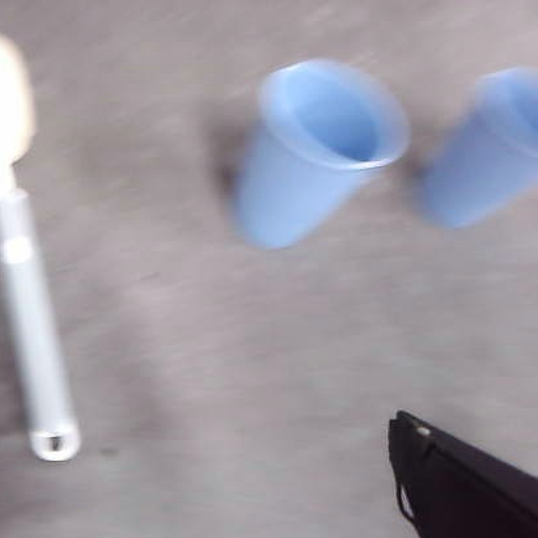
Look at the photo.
Query: Gripper's leading side when heading for the handle, camera view: right or left?
[A] right
[B] left
Result: [B] left
Query: Which of the cup or the handle survives longer if the picture is cropped downward from its top?
[A] the handle
[B] the cup
Result: [A] the handle
Query: If the robot kept only the right half of the image, would the cup still be visible?
[A] yes
[B] no
Result: [A] yes
Query: Which is nearer the right edge of the frame, the handle or the cup?
[A] the cup
[B] the handle
Result: [A] the cup
